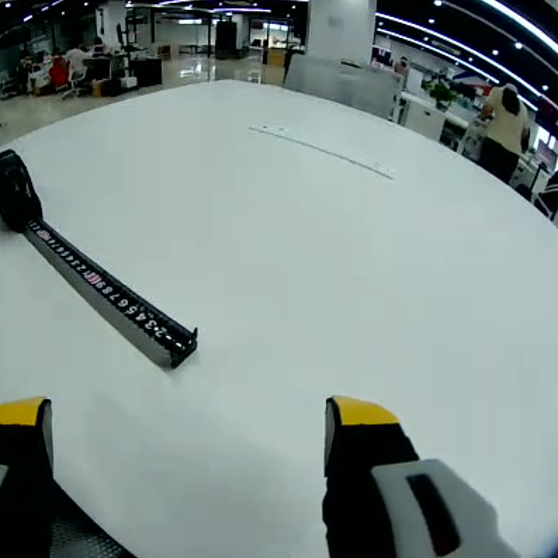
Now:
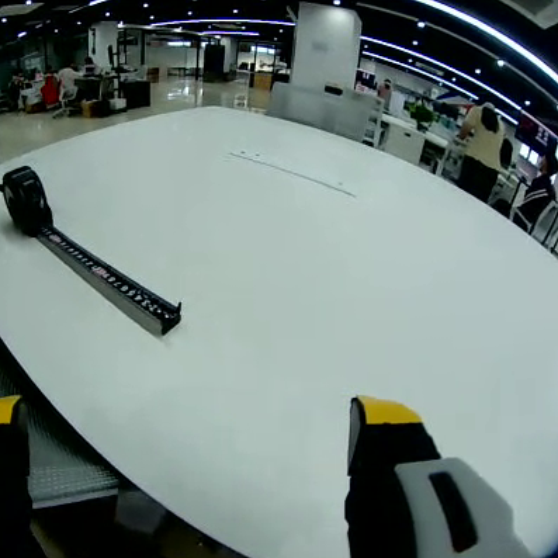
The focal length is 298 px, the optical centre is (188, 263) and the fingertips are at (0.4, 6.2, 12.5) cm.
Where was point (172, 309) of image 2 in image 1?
[185, 335]
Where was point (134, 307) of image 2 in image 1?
[135, 329]
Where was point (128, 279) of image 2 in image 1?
[128, 290]
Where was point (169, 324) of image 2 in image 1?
[180, 355]
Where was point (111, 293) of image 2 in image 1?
[106, 308]
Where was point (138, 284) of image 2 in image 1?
[141, 298]
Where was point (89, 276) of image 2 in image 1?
[80, 284]
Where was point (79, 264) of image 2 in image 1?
[69, 268]
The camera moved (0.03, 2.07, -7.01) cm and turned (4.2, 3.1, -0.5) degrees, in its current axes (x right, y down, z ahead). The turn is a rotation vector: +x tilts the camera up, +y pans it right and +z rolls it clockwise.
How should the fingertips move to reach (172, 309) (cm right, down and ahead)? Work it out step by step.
Match in image 1: (185, 335)
Lens distortion: small
Without the rotation = (185, 335) rotated by (-4.2, -3.1, 0.5) degrees = (168, 359)
Shift in y = 359 - 309 = 50 px
Pixels from centre = 359 - 263 = 96 px
Depth = (focal length * move down - pixels from centre * move ahead) / shift = (298 * 2.07 - 96 * (-7.01)) / 50 = (616.86 - (-672.96)) / 50 = 1289.82 / 50 = 25.8 cm
Right of the camera ≈ -1.5 cm
Down from the camera ≈ 4.1 cm
Offset = (right, down, depth) - fingertips = (-1.5, 4.1, 25.8) - (0.4, 6.2, 12.5) = (-1.9, -2.1, 13.3) cm
Between the fingers? no
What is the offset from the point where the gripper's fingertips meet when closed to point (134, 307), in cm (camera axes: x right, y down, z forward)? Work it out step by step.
Match in image 1: (135, 329)
Lens distortion: small
Without the rotation = (135, 329) rotated by (-4.2, -3.1, 0.5) degrees = (116, 353)
Shift in y = 353 - 307 = 46 px
Pixels from centre = 353 - 263 = 90 px
Depth = (focal length * move down - pixels from centre * move ahead) / shift = (298 * 2.07 - 90 * (-7.01)) / 46 = (616.86 - (-630.9)) / 46 = 1247.76 / 46 = 27.1 cm
Right of the camera ≈ -5.1 cm
Down from the camera ≈ 4.1 cm
Offset = (right, down, depth) - fingertips = (-5.1, 4.1, 27.1) - (0.4, 6.2, 12.5) = (-5.5, -2.1, 14.6) cm
Between the fingers? no
